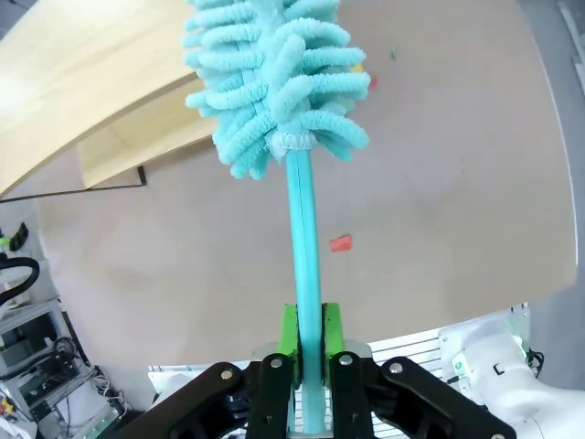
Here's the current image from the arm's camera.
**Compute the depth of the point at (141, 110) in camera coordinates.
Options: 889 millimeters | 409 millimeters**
409 millimeters

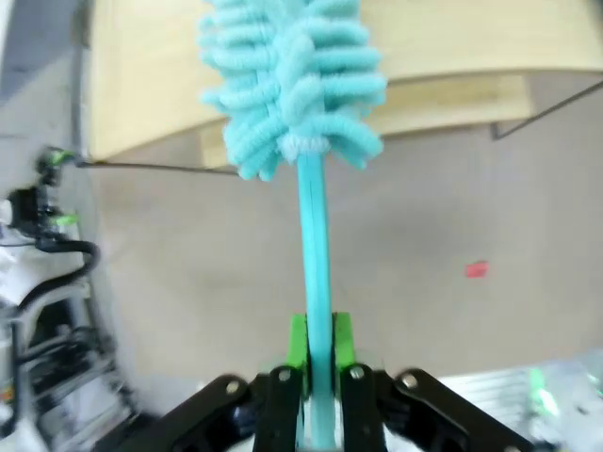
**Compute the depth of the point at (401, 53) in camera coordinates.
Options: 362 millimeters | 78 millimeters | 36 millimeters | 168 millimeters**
168 millimeters

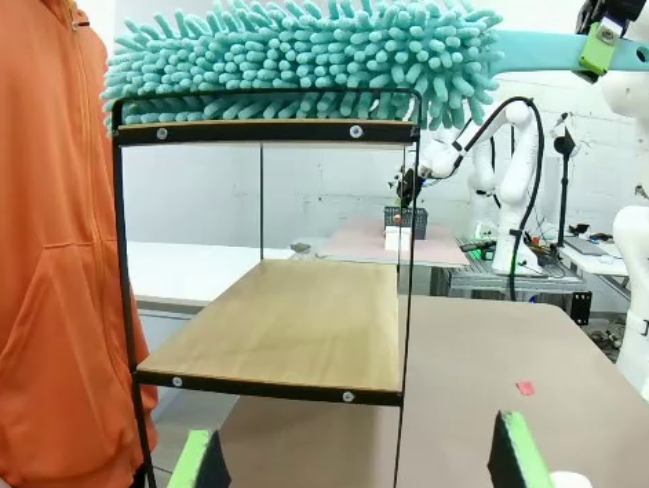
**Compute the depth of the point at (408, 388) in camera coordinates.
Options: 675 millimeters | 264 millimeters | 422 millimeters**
675 millimeters

